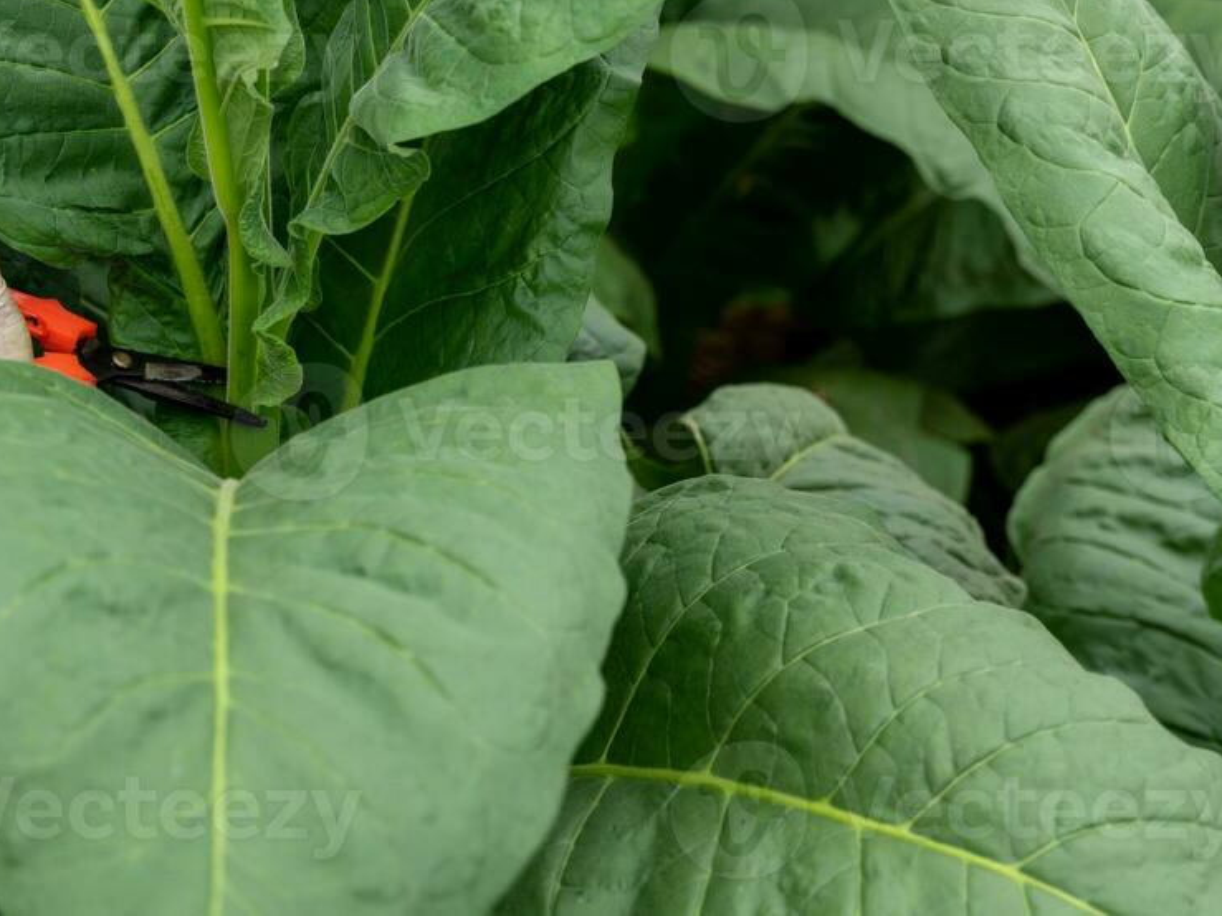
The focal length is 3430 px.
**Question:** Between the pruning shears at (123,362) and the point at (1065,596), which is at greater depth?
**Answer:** the point at (1065,596)

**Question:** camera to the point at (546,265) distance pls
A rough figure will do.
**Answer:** 139 centimeters

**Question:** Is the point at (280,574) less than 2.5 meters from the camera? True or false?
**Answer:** true

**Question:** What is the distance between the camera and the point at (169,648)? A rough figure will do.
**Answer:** 111 centimeters

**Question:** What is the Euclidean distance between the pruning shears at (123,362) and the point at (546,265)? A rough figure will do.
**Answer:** 18 centimeters

